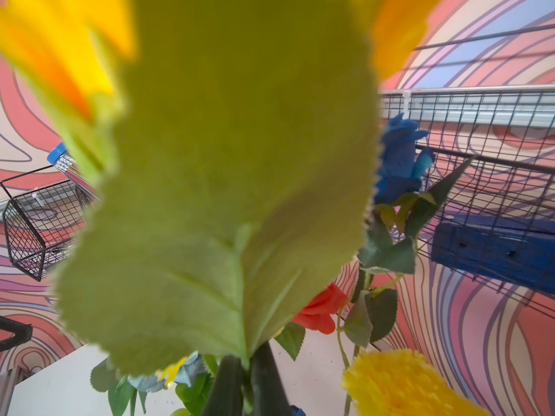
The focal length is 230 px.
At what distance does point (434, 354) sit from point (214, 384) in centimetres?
53.6

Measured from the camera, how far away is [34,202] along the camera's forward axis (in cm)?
42.5

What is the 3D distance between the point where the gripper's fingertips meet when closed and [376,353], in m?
0.105

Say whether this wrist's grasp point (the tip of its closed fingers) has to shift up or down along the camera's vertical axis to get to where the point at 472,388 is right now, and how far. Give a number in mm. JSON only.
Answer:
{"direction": "down", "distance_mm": 224}

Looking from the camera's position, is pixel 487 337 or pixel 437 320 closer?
pixel 487 337

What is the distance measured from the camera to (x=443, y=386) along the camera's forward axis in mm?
144

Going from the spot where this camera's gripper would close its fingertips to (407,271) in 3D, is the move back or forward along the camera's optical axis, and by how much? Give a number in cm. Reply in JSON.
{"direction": "forward", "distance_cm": 4.0}

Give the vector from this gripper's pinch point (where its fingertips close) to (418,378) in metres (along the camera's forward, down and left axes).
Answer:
(0.050, 0.041, -0.091)

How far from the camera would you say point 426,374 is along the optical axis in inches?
5.81

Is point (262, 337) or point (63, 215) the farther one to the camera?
point (63, 215)

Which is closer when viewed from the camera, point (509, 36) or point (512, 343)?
point (509, 36)

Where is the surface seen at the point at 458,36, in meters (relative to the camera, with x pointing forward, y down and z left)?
(0.302, -0.188, -0.210)

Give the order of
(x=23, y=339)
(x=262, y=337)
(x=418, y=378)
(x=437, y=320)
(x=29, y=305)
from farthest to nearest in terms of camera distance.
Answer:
1. (x=29, y=305)
2. (x=437, y=320)
3. (x=23, y=339)
4. (x=418, y=378)
5. (x=262, y=337)

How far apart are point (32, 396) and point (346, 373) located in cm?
72.6

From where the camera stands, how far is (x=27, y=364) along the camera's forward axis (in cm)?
52.8

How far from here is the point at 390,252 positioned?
136 millimetres

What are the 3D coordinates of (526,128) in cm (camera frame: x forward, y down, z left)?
(25.7, -7.2, -23.9)

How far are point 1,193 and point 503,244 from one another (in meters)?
0.744

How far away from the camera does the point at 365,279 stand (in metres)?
0.163

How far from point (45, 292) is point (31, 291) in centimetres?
2.6

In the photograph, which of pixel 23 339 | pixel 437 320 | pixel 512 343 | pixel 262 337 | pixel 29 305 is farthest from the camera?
pixel 29 305

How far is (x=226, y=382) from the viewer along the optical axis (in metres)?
0.065

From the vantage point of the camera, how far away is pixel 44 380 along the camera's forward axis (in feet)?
1.588

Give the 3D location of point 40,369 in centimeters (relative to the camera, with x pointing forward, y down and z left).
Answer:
(54.9, 40.5, 63.4)

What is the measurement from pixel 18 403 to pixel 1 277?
26.1cm

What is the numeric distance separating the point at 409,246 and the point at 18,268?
2.329 ft

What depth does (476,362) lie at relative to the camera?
40.6cm
